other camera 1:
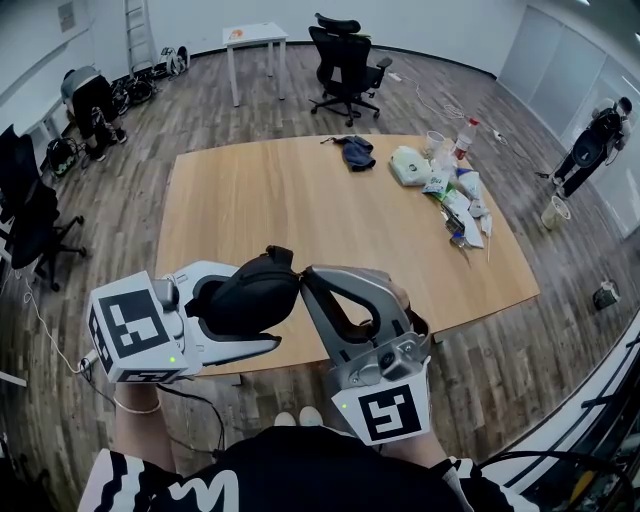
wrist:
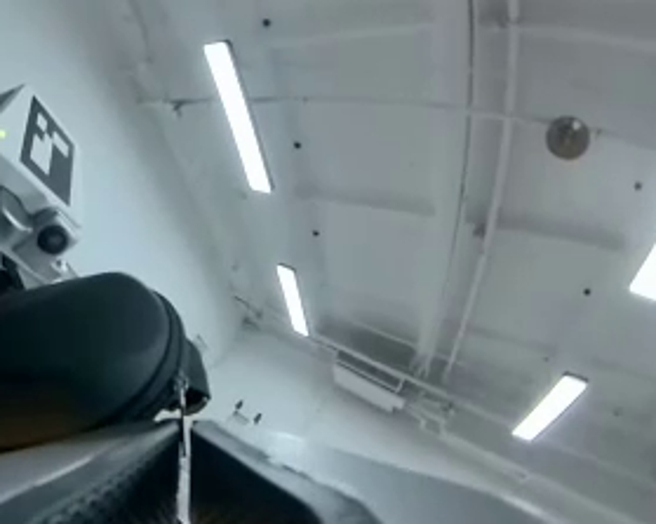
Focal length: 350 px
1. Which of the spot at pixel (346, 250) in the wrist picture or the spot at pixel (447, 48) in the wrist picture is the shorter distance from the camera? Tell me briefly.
The spot at pixel (447, 48) in the wrist picture is nearer.
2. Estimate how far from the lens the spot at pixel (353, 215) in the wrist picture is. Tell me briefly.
Close to 11.1 ft.
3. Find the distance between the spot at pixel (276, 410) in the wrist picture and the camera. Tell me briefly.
I'd say 16.0 ft.
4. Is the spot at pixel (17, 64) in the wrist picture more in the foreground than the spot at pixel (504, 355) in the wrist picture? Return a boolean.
true
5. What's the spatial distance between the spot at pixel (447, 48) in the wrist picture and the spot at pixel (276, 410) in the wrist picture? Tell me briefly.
They're about 15.1 ft apart.
